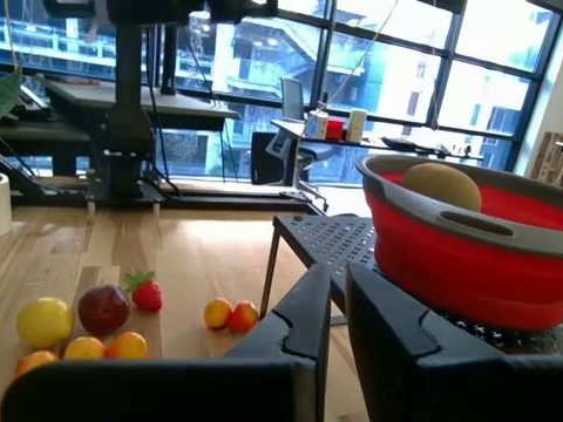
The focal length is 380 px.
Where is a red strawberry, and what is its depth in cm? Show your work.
Location: (143, 287)
Opposite edges: (141, 272), (146, 310)
Apparent size = √((146 - 141)² + (310 - 272)²) = 38 px
True size ≈ 4.5 cm
Distance from the camera = focal length × true size / apparent size = 380 × 4.5 / 38 = 45.0 cm
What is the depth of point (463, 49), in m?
3.898
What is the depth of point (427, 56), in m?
3.791
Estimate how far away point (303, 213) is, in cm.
84.1
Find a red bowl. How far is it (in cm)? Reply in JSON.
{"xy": [503, 264], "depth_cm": 19.2}
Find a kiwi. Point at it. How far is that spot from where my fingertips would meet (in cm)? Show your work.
Where the fingertips would meet: pixel (343, 276), depth ≈ 10.9 cm
Kiwi: pixel (433, 179), depth ≈ 30.0 cm
Forward = object depth - fingertip depth = 30.0 - 10.9 = 19.1 cm
Right of the fingertips ≈ 8.9 cm
Down from the fingertips ≈ -4.3 cm
Distance = √(forward² + right² + down²) = √(19.1² + 8.9² + (-4.3)²) = 21.5 cm
